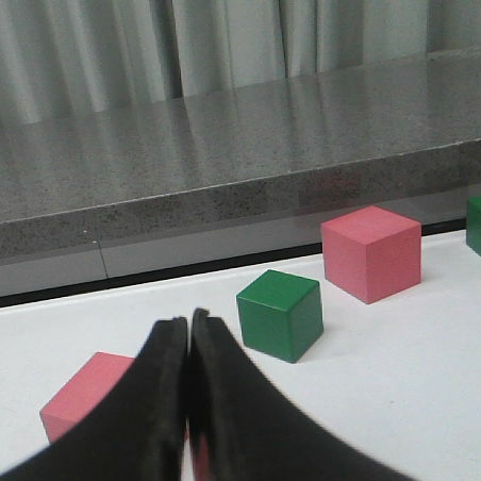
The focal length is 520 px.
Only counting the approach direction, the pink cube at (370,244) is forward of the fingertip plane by 307 millimeters.
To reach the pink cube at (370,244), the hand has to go right.
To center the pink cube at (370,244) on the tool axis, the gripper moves 157 millimeters to the right and 89 millimeters down.
